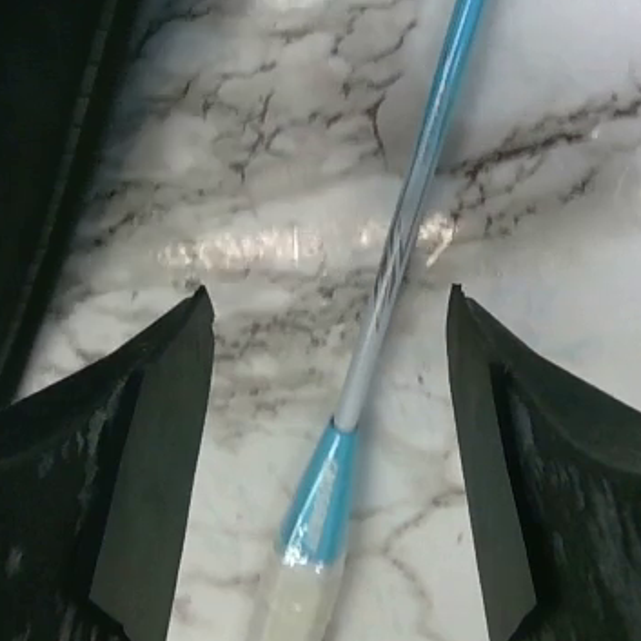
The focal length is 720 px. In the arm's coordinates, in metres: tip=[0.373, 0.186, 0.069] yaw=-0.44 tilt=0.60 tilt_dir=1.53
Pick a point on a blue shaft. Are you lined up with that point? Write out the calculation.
Blue shaft: at (391, 267)
Where the gripper would land if it went straight down: (381, 235)
Offset right in the image ≈ 0.003 m
Offset up in the image ≈ -0.007 m
Image right, in the arm's axes = (cos(yaw), sin(yaw)) = (cos(-0.44), sin(-0.44)) = (0.905, -0.426)
Image up, in the arm's axes = (-sin(yaw), cos(yaw)) = (0.426, 0.905)
Move = offset right × image right + offset up × image up = 0.003 × (0.905, -0.426) + (-0.007) × (0.426, 0.905) = (0.000, -0.008) m
New position = tip + move = (0.373, 0.186) + (0.000, -0.008) = (0.373, 0.178) m
Distance to move = √(0.000² + (-0.008)²) = 0.008 m
Lined up (within 0.02 m)? 0.008 < 0.02, so yes
